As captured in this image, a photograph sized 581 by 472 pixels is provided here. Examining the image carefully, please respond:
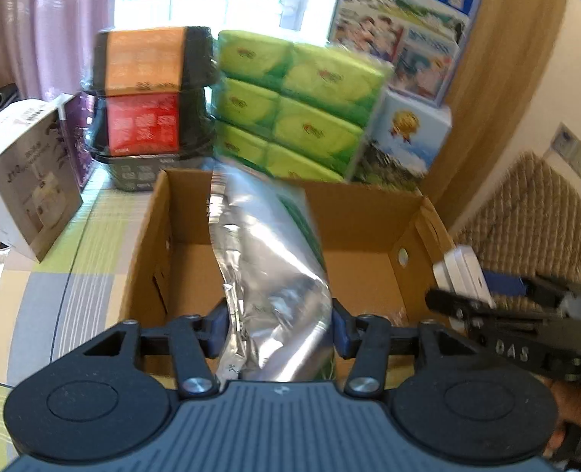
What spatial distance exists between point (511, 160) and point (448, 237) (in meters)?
0.710

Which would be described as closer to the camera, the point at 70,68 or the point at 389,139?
the point at 389,139

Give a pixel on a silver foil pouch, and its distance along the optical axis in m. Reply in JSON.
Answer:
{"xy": [268, 267], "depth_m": 0.132}

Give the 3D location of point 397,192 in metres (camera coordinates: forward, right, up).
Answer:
(0.339, 0.136, 0.054)

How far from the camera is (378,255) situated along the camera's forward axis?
438 mm

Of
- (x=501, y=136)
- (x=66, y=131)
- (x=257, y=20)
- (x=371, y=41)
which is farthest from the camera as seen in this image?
(x=257, y=20)

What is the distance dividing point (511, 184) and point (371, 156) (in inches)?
22.34

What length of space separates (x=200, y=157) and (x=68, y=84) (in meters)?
1.168

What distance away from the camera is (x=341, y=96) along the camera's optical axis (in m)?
0.334

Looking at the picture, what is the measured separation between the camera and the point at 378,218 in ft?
1.219

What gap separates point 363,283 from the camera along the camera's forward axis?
399 mm

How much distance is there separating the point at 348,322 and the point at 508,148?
0.992m

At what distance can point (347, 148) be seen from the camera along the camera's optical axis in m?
0.377

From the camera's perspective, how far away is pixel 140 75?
27.8 cm

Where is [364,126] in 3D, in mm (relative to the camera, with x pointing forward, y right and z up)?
(348, 98, 145)

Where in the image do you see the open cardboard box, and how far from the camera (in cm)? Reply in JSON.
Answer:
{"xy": [367, 217], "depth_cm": 37.0}

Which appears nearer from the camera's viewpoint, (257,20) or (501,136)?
(501,136)

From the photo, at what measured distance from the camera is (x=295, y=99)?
36.6 centimetres

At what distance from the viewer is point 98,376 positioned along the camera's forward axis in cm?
5.3
